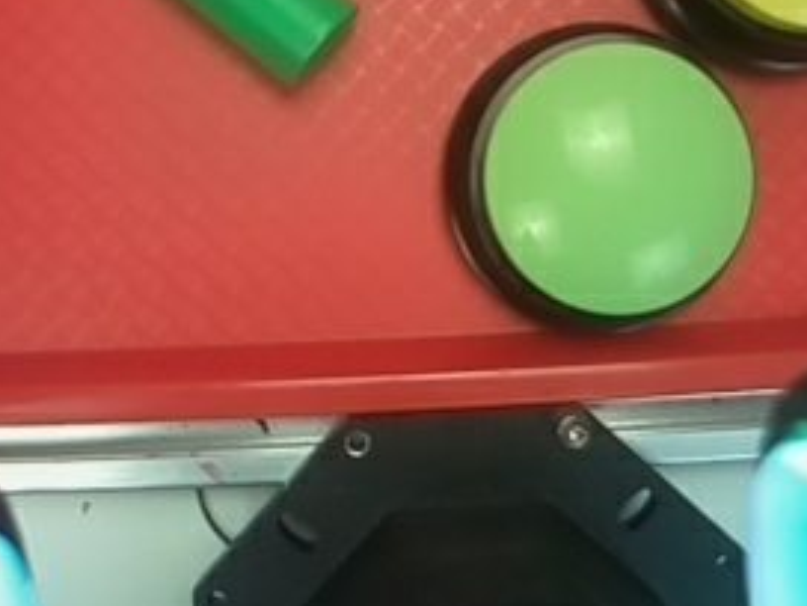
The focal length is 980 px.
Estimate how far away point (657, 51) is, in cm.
25.7
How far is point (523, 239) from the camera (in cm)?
25.4
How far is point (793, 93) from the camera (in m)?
0.290
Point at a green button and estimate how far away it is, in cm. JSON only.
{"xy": [618, 158], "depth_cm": 25.3}
